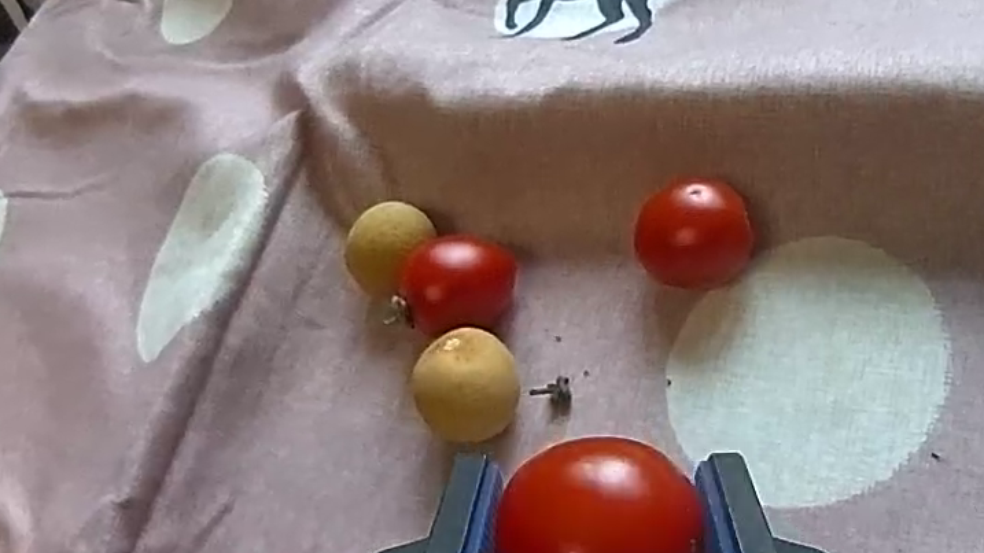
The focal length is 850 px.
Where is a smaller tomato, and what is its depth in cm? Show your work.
Pixel: (689, 232)
Endpoints: (634, 233), (754, 233)
Size in the image = 754 − 634 = 120 px
Real size ≈ 2.9 cm
Depth = focal length × real size ÷ size in the image = 850 × 2.9 ÷ 120 = 20.5 cm
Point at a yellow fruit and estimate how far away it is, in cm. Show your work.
Pixel: (461, 375)
Endpoints: (440, 336), (491, 438)
Size in the image = √((491 − 440)² + (438 − 336)²) = 114 px
Real size ≈ 2.7 cm
Depth = focal length × real size ÷ size in the image = 850 × 2.7 ÷ 114 = 20.1 cm
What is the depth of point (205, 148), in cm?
26.5
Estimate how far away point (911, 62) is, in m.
0.197
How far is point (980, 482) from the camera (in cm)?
16.9
